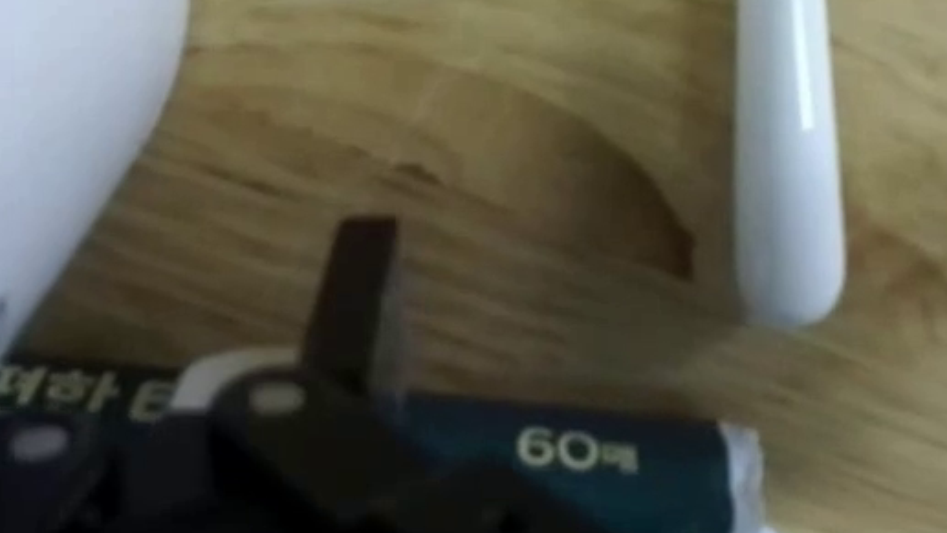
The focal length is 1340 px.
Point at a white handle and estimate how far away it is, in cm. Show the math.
Position in the image: (784, 127)
Opposite edges: (735, 80), (830, 76)
Size in pixels = √((830 − 735)² + (80 − 76)²) = 95 px
Actual size ≈ 1.1 cm
Distance from the camera = focal length × actual size / size in pixels = 1340 × 1.1 / 95 = 15.5 cm
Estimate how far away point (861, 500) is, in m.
0.182
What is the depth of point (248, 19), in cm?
16.5
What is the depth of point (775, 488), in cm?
18.1
